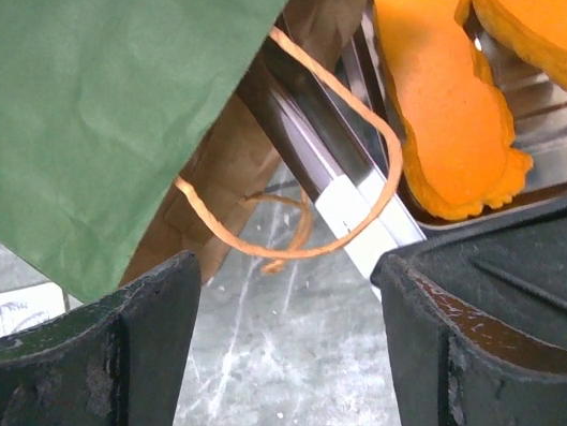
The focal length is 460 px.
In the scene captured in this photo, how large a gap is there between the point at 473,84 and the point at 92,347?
0.25 m

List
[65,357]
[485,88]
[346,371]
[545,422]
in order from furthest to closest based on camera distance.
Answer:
[346,371]
[485,88]
[65,357]
[545,422]

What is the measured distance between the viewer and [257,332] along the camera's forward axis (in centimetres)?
31.5

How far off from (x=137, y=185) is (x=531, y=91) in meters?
0.24

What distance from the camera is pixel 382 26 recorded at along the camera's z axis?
27.6cm

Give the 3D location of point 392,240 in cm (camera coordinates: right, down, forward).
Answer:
(4.2, 1.1, 17.6)

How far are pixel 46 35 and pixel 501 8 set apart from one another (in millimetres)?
233

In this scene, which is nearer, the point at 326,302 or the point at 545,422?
the point at 545,422

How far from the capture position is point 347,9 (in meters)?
0.28

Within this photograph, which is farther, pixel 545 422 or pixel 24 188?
pixel 24 188

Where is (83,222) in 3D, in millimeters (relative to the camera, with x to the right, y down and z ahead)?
(-90, 4, 213)

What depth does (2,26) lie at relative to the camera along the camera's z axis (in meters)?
0.23

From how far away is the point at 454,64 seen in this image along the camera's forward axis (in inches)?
10.25

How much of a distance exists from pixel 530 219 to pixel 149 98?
0.16 m

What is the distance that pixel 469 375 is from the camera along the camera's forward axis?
0.07 metres

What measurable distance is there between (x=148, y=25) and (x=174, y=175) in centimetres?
7.0

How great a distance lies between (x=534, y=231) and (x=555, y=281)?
0.02 metres

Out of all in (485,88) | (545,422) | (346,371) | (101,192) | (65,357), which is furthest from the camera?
(346,371)

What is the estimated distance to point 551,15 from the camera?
231 millimetres

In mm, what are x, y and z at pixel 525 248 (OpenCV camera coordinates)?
(77, 11, 142)

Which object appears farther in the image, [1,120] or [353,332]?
[353,332]

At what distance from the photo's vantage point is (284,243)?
1.029 feet

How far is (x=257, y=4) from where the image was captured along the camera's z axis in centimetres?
19.6
